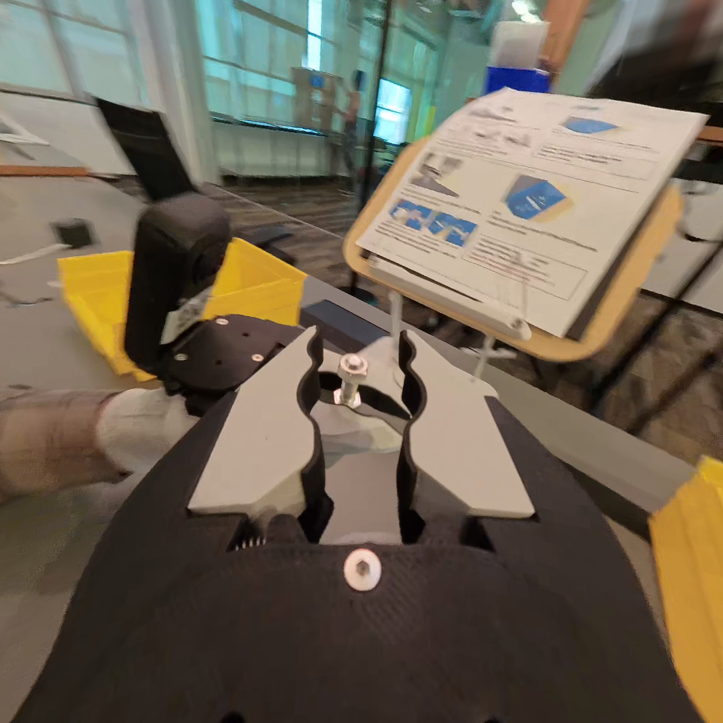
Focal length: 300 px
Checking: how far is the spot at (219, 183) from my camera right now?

4.75 m.

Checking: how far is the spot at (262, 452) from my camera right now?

0.07 m.

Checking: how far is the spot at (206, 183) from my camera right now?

4.61 m.

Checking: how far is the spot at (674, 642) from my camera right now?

0.26 m.

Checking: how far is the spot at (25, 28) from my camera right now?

3.06 m.

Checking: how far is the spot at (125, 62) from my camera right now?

3.69 m.

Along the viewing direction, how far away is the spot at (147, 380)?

0.42 m.

